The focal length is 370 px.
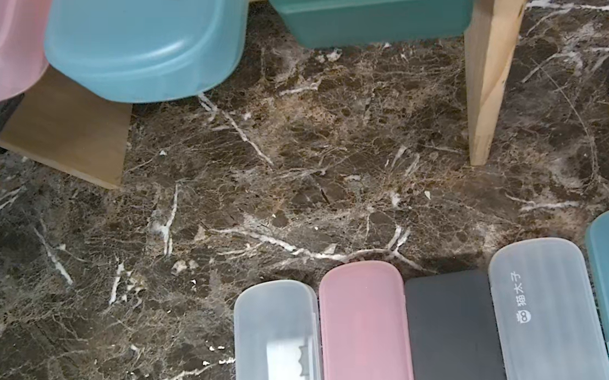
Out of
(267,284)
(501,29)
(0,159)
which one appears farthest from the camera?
(0,159)

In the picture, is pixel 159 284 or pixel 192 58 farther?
pixel 159 284

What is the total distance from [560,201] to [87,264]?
0.47 metres

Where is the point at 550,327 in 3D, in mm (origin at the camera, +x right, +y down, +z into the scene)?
(190, 99, 245)

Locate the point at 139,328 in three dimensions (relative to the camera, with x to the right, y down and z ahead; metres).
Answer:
(-0.156, 0.130, 0.396)

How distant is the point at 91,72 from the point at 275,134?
25.6 cm

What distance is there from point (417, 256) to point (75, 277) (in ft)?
1.18

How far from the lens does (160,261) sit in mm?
411

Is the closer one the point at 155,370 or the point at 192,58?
the point at 192,58

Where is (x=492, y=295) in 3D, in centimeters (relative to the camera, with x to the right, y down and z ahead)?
(15.4, 8.0, 27.2)

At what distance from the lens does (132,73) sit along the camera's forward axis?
0.487 ft

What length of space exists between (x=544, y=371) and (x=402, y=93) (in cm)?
26.7

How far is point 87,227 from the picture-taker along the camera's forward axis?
0.46 meters

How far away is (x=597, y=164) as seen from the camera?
281 millimetres

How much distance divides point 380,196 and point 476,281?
0.382ft

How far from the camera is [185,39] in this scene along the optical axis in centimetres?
14.3

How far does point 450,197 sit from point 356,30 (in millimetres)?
235

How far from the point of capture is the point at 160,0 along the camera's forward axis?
15.4 centimetres

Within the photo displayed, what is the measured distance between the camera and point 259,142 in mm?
412

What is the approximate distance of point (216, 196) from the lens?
16.17 inches

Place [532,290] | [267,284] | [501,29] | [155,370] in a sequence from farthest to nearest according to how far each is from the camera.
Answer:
1. [155,370]
2. [267,284]
3. [532,290]
4. [501,29]

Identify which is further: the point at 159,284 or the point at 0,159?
the point at 0,159

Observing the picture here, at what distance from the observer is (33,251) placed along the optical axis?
472mm
